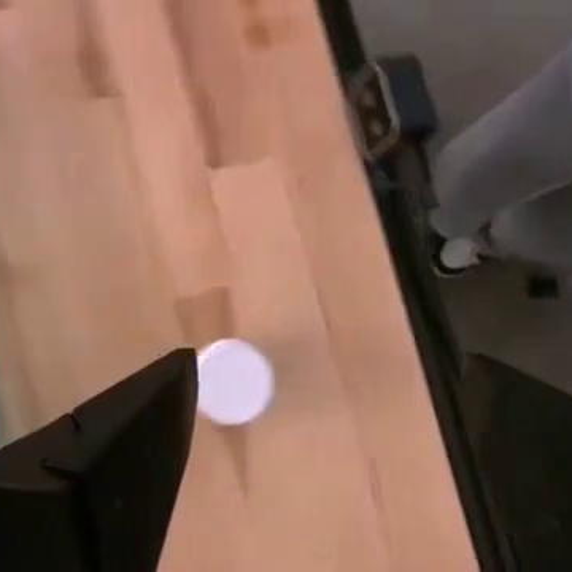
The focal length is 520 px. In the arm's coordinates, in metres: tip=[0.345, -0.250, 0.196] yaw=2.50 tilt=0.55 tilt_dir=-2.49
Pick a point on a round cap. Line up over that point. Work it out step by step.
Round cap: pixel (243, 404)
Spot straight below the gripper: (261, 382)
Offset right in the picture ≈ -0.009 m
Offset up in the picture ≈ -0.011 m
Picture right, in the arm's axes = (cos(yaw), sin(yaw)) = (cos(2.50), sin(2.50)) = (-0.801, 0.598)
Picture up, in the arm's axes = (-sin(yaw), cos(yaw)) = (-0.598, -0.801)
Move = offset right * picture right + offset up * picture up = -0.009 * (-0.801, 0.598) + (-0.011) * (-0.598, -0.801) = (0.014, 0.003) m
New position = tip + move = (0.345, -0.250) + (0.014, 0.003) = (0.359, -0.247) m
Distance to move = sqrt(0.014^2 + 0.003^2) = 0.014 m
Lined up already (within 0.02 m)? 0.014 < 0.02, so yes
